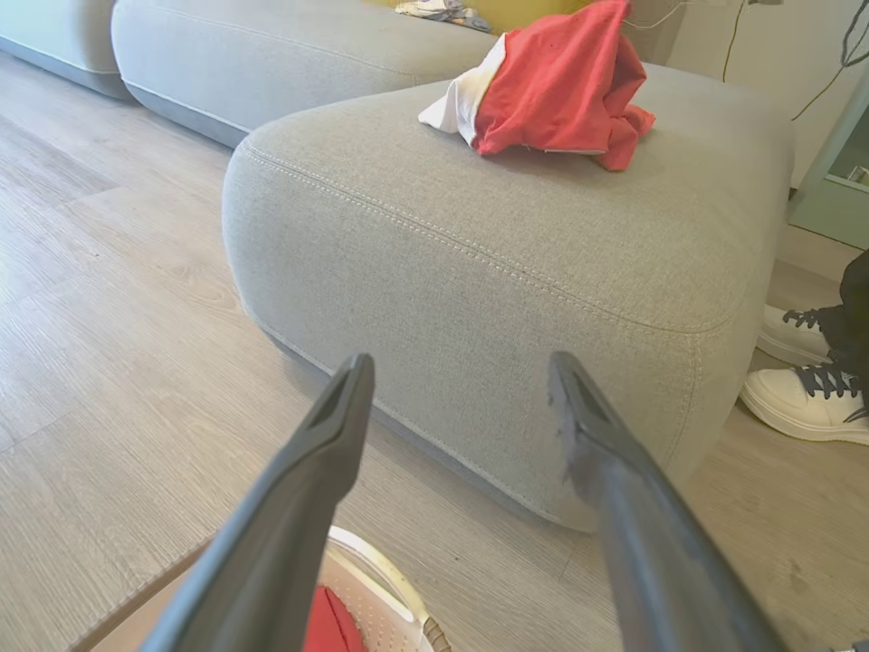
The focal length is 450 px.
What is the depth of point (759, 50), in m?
1.320
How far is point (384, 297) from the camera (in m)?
0.409
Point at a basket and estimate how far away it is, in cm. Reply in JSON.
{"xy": [370, 585], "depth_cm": 34.1}
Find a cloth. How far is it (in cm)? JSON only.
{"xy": [543, 98], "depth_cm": 37.2}
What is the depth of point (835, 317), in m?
0.773
